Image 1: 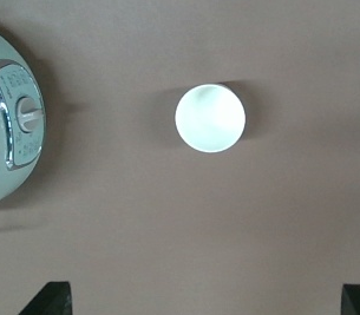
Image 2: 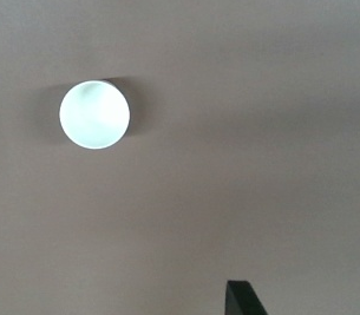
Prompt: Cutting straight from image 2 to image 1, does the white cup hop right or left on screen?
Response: right

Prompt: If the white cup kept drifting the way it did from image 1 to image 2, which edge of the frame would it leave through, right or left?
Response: left

